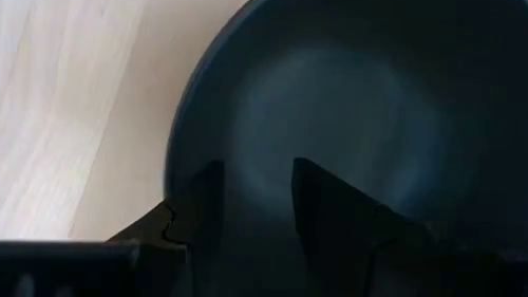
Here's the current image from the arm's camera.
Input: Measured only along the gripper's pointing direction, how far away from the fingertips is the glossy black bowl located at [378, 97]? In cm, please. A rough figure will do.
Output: 5 centimetres in the pointing direction.
